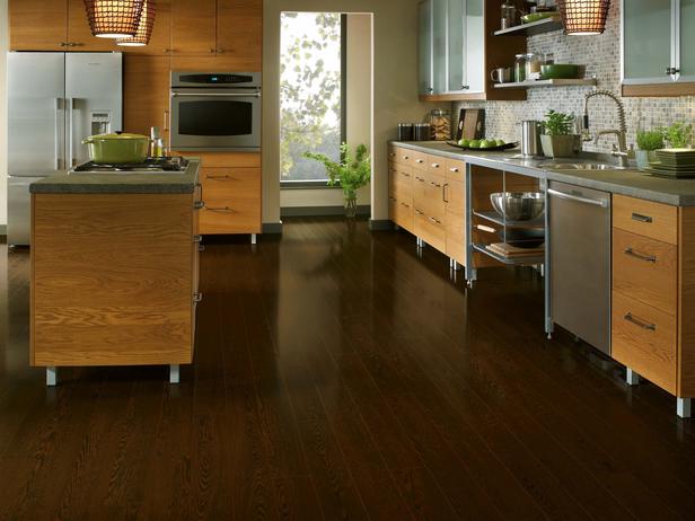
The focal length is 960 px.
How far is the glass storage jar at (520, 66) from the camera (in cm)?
668.6
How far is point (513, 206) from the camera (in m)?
5.828
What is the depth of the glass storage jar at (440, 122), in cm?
907.0
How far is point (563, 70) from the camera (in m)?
6.125
